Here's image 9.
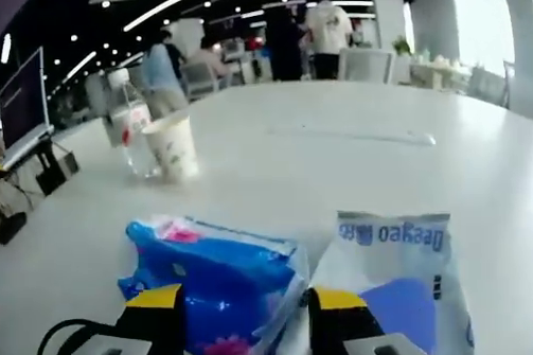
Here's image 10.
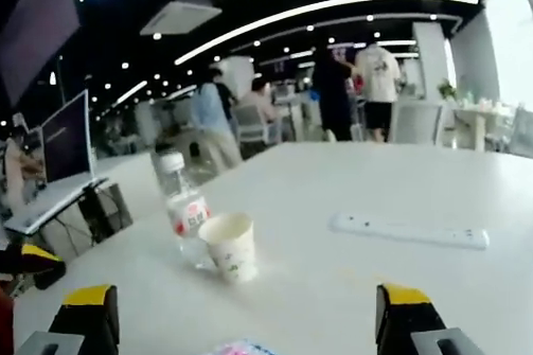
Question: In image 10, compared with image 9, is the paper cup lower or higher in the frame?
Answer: Lower.

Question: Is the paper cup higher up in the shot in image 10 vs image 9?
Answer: No.

